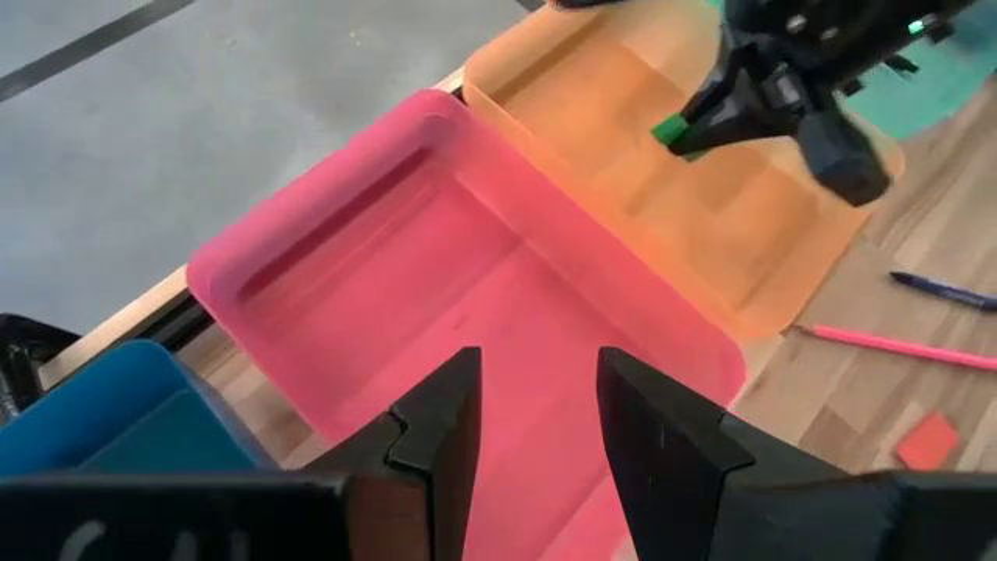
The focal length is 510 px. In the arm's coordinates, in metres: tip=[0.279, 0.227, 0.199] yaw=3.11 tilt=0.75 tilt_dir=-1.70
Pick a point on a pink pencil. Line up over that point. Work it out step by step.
Pink pencil: pixel (832, 334)
Going straight down, the gripper lands at: (489, 453)
Error right in the picture ≈ 0.239 m
Error up in the picture ≈ 0.080 m
Picture right, in the arm's axes = (cos(yaw), sin(yaw)) = (cos(3.11), sin(3.11)) = (-1.000, 0.032)
Picture up, in the arm's axes = (-sin(yaw), cos(yaw)) = (-0.032, -1.000)
Move = error right × picture right + error up × picture up = 0.239 × (-1.000, 0.032) + 0.080 × (-0.032, -1.000) = (-0.242, -0.072) m
Goal = tip + move = (0.279, 0.227) + (-0.242, -0.072) = (0.037, 0.155) m
Distance to move = √((-0.242)² + (-0.072)²) = 0.252 m
Lined up before moving (within 0.02 m)? 0.252 ≥ 0.02, so no
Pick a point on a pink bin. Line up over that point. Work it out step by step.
Pink bin: pixel (421, 254)
Going straight down, the gripper lands at: (489, 453)
Error right in the picture ≈ -0.048 m
Error up in the picture ≈ 0.128 m
Picture right, in the arm's axes = (cos(yaw), sin(yaw)) = (cos(3.11), sin(3.11)) = (-1.000, 0.032)
Picture up, in the arm's axes = (-sin(yaw), cos(yaw)) = (-0.032, -1.000)
Move = error right × picture right + error up × picture up = -0.048 × (-1.000, 0.032) + 0.128 × (-0.032, -1.000) = (0.044, -0.130) m
Goal = tip + move = (0.279, 0.227) + (0.044, -0.130) = (0.323, 0.097) m
Distance to move = √(0.044² + (-0.130)²) = 0.137 m
Lined up before moving (within 0.02 m)? 0.137 ≥ 0.02, so no
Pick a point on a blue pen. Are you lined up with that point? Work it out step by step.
Blue pen: pixel (926, 285)
Going straight down, the gripper lands at: (489, 453)
Error right in the picture ≈ 0.322 m
Error up in the picture ≈ 0.118 m
Picture right, in the arm's axes = (cos(yaw), sin(yaw)) = (cos(3.11), sin(3.11)) = (-1.000, 0.032)
Picture up, in the arm's axes = (-sin(yaw), cos(yaw)) = (-0.032, -1.000)
Move = error right × picture right + error up × picture up = 0.322 × (-1.000, 0.032) + 0.118 × (-0.032, -1.000) = (-0.326, -0.108) m
Goal = tip + move = (0.279, 0.227) + (-0.326, -0.108) = (-0.047, 0.119) m
Distance to move = √((-0.326)² + (-0.108)²) = 0.343 m
Lined up (within 0.02 m)? 0.343 ≥ 0.02, so no
